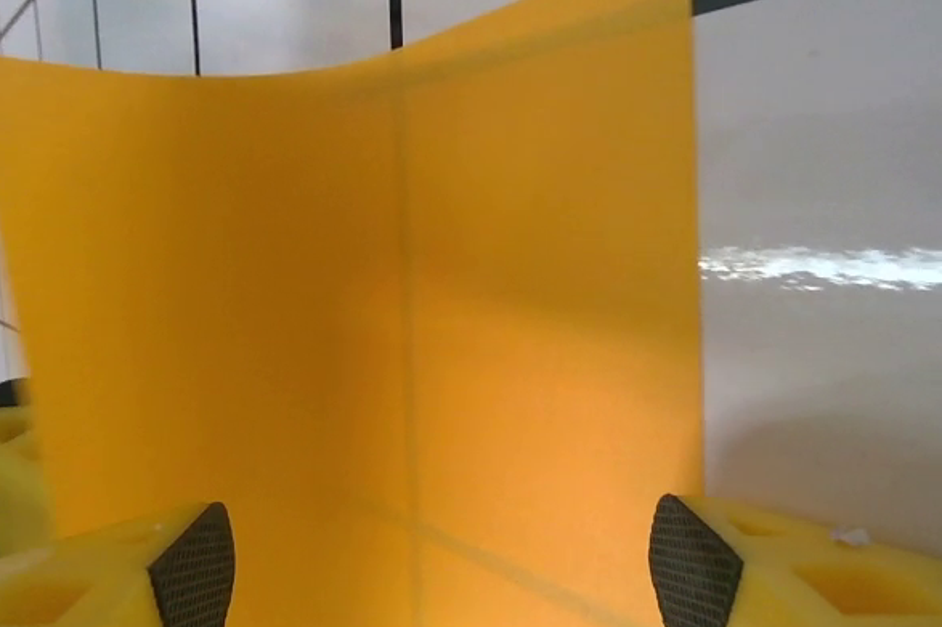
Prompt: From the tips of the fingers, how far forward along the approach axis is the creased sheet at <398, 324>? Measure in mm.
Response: 56 mm

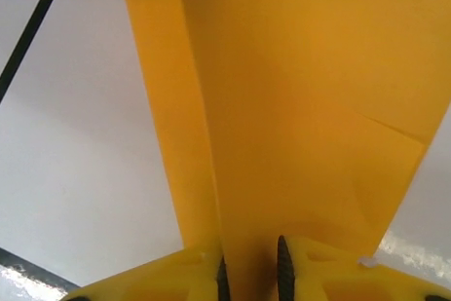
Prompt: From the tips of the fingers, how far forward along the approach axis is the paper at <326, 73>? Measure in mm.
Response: 30 mm

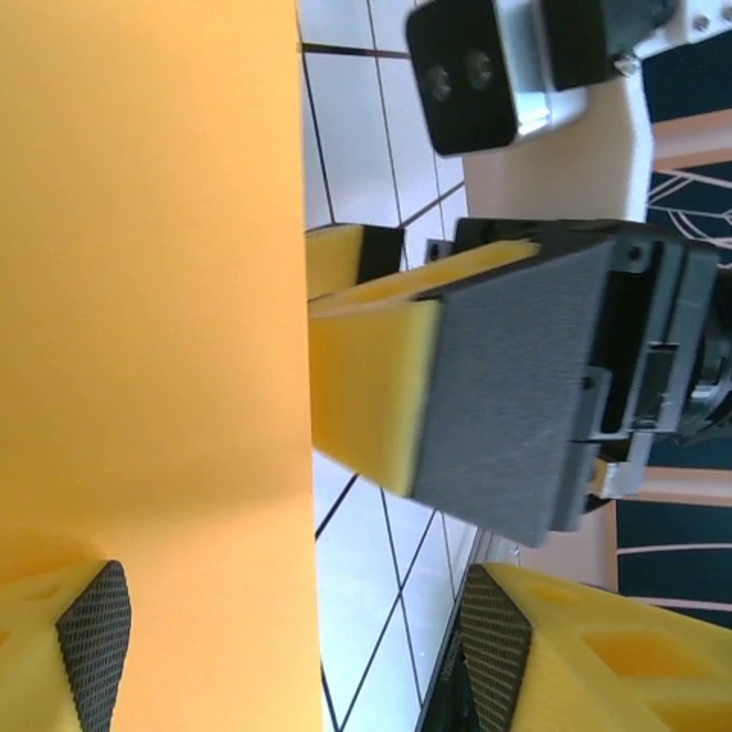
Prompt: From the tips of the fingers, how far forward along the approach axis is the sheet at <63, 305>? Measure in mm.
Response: 8 mm

